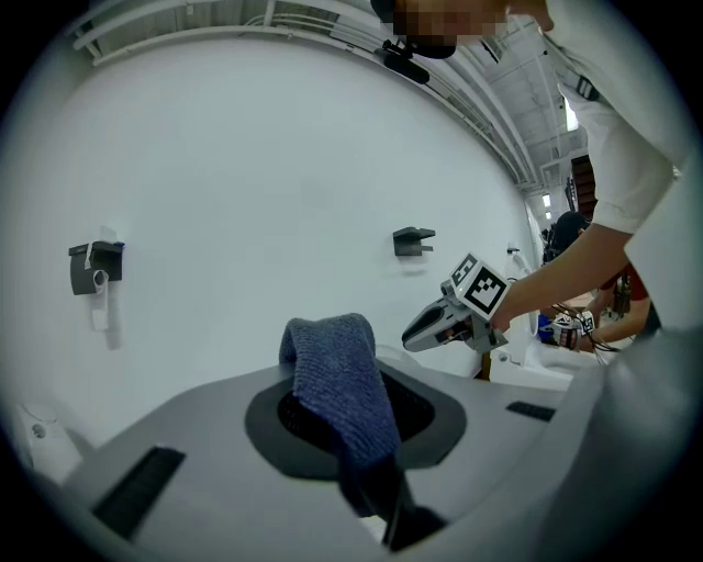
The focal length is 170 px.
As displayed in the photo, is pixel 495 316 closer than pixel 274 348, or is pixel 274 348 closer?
pixel 495 316

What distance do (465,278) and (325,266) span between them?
39.7cm

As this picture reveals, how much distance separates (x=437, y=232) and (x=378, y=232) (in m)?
0.40

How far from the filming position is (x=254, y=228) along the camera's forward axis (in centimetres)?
42.7

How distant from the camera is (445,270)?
0.82 metres

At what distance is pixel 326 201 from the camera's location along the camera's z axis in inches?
21.01

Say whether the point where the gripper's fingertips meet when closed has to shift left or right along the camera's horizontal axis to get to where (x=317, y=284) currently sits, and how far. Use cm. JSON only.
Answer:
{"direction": "left", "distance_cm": 11.5}

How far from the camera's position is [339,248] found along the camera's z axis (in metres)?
0.55

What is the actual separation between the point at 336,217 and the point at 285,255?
217 mm

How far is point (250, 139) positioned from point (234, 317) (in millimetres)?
579

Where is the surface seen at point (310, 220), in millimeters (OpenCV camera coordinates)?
(-134, -186, 506)

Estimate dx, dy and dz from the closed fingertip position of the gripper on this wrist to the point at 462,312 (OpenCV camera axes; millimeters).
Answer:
(170, 2, 124)

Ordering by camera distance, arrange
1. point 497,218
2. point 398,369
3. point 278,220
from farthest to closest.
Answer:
point 497,218
point 278,220
point 398,369

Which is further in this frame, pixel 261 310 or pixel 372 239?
pixel 372 239

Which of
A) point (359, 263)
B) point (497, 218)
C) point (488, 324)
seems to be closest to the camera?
point (488, 324)

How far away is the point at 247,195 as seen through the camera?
0.42 meters

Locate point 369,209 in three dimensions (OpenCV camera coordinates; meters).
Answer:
(0.068, -0.268, 0.613)

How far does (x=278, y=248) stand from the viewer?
45.9 cm

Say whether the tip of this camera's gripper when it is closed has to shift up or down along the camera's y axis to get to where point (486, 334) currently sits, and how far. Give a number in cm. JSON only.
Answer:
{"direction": "down", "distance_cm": 4.5}

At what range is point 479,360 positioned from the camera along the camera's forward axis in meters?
1.04

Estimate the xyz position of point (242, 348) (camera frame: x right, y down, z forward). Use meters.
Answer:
(-0.311, 0.200, 0.398)

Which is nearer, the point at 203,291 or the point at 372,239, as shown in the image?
the point at 203,291

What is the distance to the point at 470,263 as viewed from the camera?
23.1cm

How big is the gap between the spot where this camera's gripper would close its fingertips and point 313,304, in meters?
0.41

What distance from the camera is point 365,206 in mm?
605

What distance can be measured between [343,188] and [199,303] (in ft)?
1.94

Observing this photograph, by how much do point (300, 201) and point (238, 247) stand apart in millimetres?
236
